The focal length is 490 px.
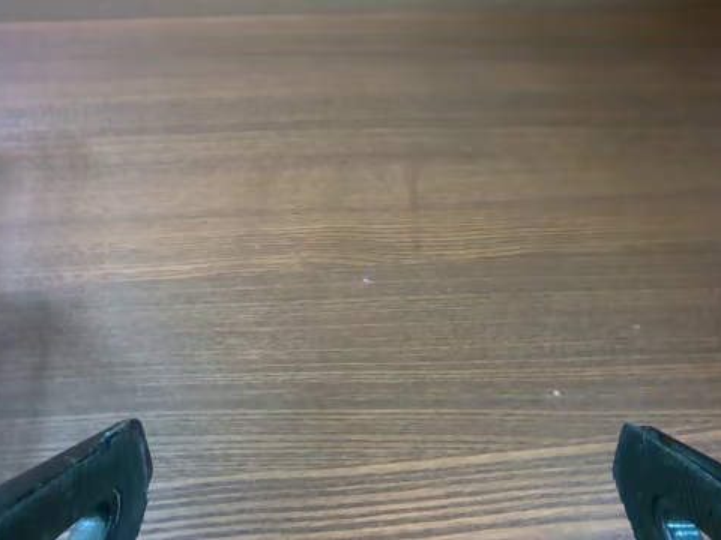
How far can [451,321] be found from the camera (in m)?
0.266

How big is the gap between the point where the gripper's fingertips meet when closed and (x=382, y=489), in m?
0.130

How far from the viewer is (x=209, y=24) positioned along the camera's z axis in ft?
1.730

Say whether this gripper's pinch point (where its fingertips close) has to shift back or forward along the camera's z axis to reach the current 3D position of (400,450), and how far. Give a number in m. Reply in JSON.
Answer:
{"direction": "forward", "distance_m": 0.126}

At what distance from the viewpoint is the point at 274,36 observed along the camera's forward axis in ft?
1.660

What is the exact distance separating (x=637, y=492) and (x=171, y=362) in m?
0.225

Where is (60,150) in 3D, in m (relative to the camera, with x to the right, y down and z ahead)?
(-0.225, -0.090, 0.382)

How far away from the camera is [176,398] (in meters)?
0.242

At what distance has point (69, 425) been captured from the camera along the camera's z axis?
0.236 m

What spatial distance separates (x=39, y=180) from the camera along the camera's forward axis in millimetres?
358

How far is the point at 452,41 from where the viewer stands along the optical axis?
1.619 ft

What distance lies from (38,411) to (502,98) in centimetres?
39.5

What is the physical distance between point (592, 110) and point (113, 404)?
0.411 metres

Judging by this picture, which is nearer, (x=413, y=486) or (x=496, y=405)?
(x=413, y=486)

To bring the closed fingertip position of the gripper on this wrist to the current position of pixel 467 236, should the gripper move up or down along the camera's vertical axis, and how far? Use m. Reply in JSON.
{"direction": "up", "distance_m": 0.056}

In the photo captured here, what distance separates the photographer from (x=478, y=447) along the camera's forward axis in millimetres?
219

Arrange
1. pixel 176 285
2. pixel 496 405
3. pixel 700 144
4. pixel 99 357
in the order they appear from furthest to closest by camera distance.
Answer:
pixel 700 144 > pixel 176 285 > pixel 99 357 > pixel 496 405

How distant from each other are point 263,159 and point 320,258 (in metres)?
0.112

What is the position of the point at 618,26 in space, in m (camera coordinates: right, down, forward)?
(0.287, -0.272, 0.517)

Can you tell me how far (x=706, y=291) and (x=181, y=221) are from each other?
0.329m

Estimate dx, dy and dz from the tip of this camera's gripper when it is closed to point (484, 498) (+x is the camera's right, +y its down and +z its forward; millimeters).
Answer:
(47, 64, 110)

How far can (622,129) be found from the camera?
383 mm

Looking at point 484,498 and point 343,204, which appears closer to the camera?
point 484,498

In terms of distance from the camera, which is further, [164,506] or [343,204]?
[343,204]

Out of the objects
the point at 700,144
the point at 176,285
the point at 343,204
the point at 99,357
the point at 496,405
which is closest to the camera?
the point at 496,405

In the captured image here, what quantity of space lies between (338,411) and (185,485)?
0.237 ft

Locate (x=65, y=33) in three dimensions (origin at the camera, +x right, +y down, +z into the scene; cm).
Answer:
(-30.3, -24.4, 52.0)
